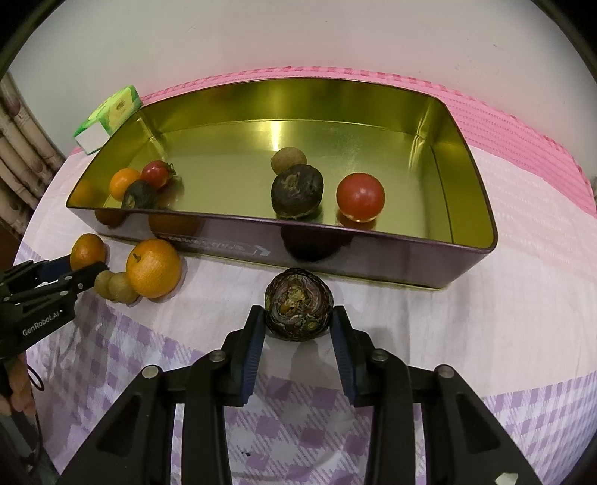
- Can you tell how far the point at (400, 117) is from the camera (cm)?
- roughly 17.2 centimeters
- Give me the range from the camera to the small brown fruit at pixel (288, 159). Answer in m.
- roughly 0.153 meters
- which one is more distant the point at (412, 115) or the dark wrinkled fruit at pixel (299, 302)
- the point at (412, 115)
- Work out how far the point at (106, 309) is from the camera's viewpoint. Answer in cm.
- roughly 14.3 centimeters
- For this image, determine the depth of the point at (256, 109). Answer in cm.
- roughly 19.8 centimeters
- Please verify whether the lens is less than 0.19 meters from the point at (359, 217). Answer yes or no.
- yes
